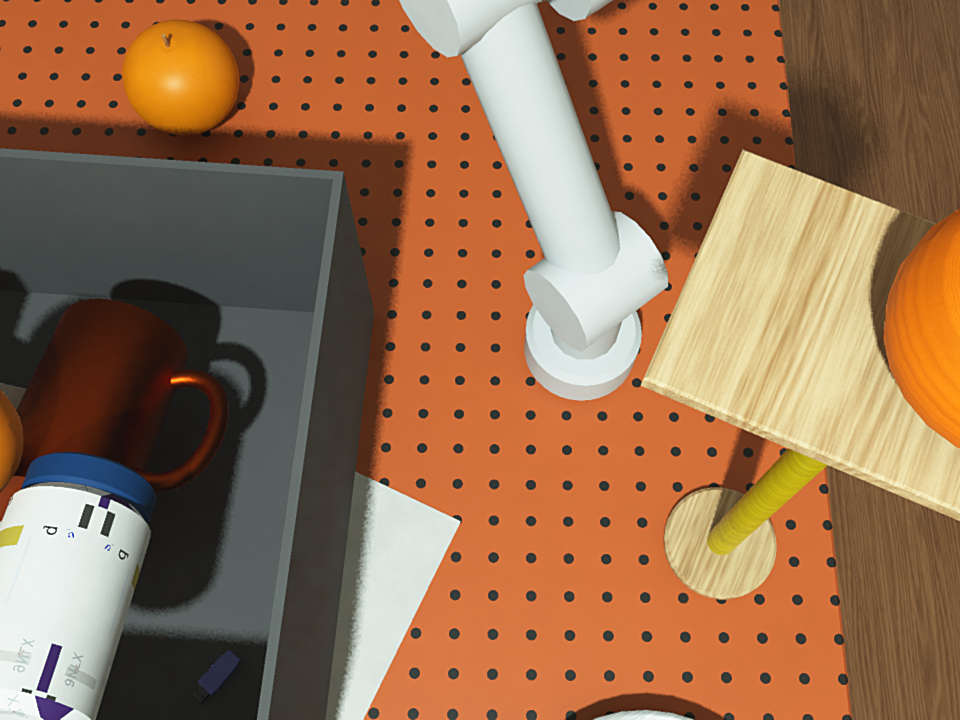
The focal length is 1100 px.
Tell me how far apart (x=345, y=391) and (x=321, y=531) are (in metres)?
0.083

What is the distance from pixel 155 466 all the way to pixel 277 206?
0.190 metres

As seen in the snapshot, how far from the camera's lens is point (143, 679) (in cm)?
60.6

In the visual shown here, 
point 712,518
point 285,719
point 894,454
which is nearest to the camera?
point 894,454

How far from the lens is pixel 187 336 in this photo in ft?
2.228

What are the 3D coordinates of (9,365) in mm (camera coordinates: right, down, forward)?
(-287, 3, 672)

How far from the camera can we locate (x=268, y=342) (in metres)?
0.678

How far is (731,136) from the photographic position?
73.5 centimetres

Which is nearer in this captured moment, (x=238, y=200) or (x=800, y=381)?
(x=800, y=381)

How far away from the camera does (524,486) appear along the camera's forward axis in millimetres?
649

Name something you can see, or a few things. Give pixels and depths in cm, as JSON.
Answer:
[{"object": "mug", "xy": [113, 393], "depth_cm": 55.9}, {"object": "jar", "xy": [68, 582], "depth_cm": 45.5}]

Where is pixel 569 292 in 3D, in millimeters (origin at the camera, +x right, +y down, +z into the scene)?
(45, -34, 555)

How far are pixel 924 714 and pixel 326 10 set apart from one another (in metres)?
1.029

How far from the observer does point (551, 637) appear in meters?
0.618

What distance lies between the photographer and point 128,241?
610mm

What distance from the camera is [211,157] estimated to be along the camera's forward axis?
0.728 meters

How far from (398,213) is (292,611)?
0.314 meters

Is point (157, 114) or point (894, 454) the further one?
point (157, 114)
